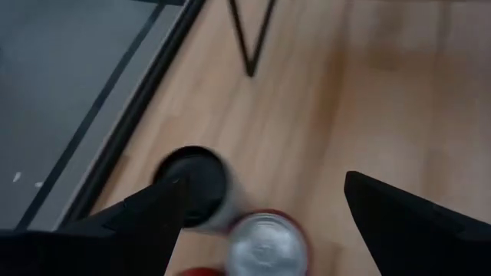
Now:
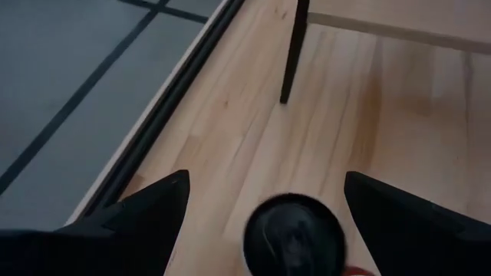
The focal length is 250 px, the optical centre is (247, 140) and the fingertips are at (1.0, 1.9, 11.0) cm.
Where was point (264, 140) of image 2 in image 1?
[232, 113]
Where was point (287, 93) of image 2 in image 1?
[253, 67]
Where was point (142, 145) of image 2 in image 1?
[126, 127]
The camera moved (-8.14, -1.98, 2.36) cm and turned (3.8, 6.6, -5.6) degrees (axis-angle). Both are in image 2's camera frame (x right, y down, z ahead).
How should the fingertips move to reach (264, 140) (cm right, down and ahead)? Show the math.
Match in image 1: (232, 113)
Lens distortion: small
With the camera's turn undone = (232, 113) rotated by (-3.8, -6.6, 5.6) degrees = (205, 127)
Parallax in x = 205 − 264 = -59 px
Pixels from centre = 205 − 247 = -42 px
Depth = (focal length × move right − pixels from centre × move ahead) ÷ parallax = (250 × (-8.14) − (-42) × 2.36) ÷ (-59) = (-2035 − (-99.12)) ÷ (-59) = -1935.88 ÷ (-59) = 32.8 cm
Right of the camera = (x − centre x) × depth ÷ focal length = (264 − 247) × 32.8 ÷ 250 = 2.2 cm
Down from the camera = (y − centre y) × depth ÷ focal length = (140 − 140) × 32.8 ÷ 250 = 0.0 cm
From the fingertips = (right, down, depth) − fingertips = (2.2, 0.0, 32.8) − (1.0, 1.9, 11.0) = (1.2, -1.9, 21.8) cm
Between the fingers? no
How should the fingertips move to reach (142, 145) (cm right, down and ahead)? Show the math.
Match in image 1: (126, 127)
Lens distortion: small
With the camera's turn undone = (126, 127) rotated by (-3.8, -6.6, 5.6) degrees = (90, 129)
Parallax in x = 90 − 142 = -52 px
Pixels from centre = 90 − 247 = -157 px
Depth = (focal length × move right − pixels from centre × move ahead) ÷ parallax = (250 × (-8.14) − (-157) × 2.36) ÷ (-52) = (-2035 − (-370.52)) ÷ (-52) = -1664.48 ÷ (-52) = 32.0 cm
Right of the camera = (x − centre x) × depth ÷ focal length = (142 − 247) × 32.0 ÷ 250 = -13.4 cm
Down from the camera = (y − centre y) × depth ÷ focal length = (145 − 140) × 32.0 ÷ 250 = 0.6 cm
From the fingertips = (right, down, depth) − fingertips = (-13.4, 0.6, 32.0) − (1.0, 1.9, 11.0) = (-14.4, -1.3, 21.0) cm
Between the fingers? no
